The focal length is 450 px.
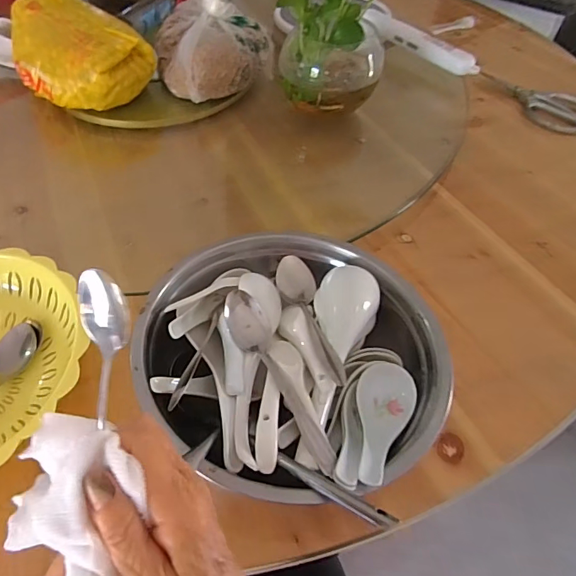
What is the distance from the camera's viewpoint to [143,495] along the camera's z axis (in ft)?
0.65

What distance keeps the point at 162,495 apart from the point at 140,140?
24.13 inches

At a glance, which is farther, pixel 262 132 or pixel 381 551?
pixel 381 551

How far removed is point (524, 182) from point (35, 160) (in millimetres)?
697

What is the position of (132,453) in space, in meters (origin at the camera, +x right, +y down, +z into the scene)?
(-0.077, 0.080, 0.208)

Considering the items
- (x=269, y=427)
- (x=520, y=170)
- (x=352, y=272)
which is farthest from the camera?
(x=520, y=170)

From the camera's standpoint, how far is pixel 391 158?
2.265ft

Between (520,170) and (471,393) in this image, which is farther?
(520,170)

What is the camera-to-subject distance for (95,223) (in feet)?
1.81

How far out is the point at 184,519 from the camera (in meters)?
0.20

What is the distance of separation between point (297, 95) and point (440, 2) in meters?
0.72

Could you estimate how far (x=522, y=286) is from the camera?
54.6 centimetres

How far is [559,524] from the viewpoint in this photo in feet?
4.20

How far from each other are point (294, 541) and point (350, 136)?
0.58 metres

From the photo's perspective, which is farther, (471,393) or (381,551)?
(381,551)

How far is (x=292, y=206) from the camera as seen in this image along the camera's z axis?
0.61m

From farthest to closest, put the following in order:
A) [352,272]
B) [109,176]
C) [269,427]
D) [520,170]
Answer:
[520,170]
[109,176]
[352,272]
[269,427]

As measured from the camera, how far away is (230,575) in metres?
0.21

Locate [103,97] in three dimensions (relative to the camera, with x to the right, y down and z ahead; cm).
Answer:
(-27.6, -28.1, 62.7)

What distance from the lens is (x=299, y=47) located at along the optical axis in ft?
2.06

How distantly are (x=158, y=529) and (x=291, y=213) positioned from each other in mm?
460

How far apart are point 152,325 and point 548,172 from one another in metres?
0.58

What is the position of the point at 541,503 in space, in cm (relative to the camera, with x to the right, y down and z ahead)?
(63.3, 56.0, 130.6)
